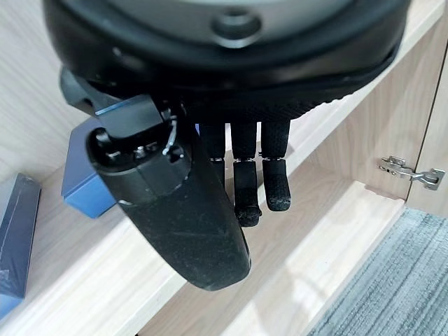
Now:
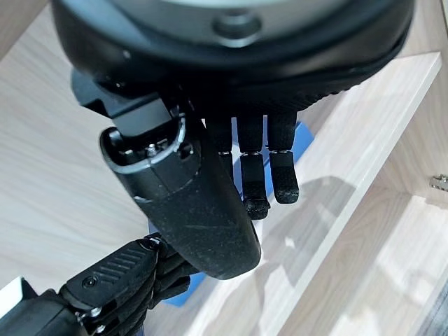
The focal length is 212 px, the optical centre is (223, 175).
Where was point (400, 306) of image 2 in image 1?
[324, 277]
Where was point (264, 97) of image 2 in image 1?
on the gripper
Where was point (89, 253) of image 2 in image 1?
out of view
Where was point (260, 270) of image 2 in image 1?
hidden
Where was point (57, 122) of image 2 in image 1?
out of view
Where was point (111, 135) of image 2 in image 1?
on the gripper
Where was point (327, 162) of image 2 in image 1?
hidden
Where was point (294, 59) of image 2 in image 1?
on the gripper
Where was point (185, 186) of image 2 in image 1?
on the gripper
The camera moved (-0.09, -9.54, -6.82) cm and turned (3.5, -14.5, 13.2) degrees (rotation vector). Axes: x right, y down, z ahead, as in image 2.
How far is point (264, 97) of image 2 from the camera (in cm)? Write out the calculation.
In image 1: it moves with the camera, so can't triangulate
Estimated depth ~ 6.8 cm
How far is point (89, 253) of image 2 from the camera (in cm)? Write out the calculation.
In image 1: out of view, so can't triangulate
Estimated depth ~ 42.9 cm
